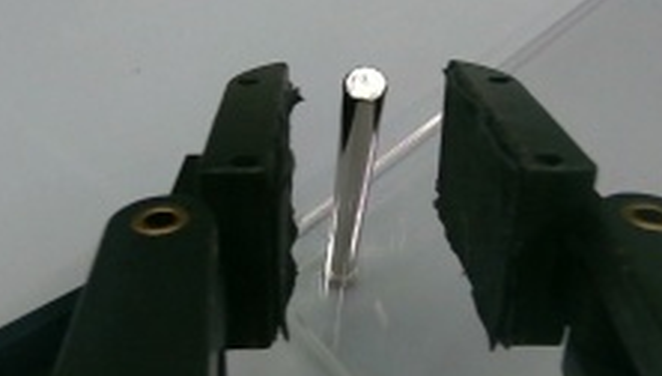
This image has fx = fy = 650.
in the picture how much farther away the spot at [82, 129] is than the spot at [651, 311]
Answer:
10.3 cm
in the picture how much farther away the spot at [129, 76] is than the spot at [16, 362]
Answer:
10.8 cm
in the picture how much farther away the spot at [654, 114] is than the spot at [46, 276]
Answer:
2.9 cm
The spot at [237, 43] is how far from the camera?
Answer:
18.1 cm
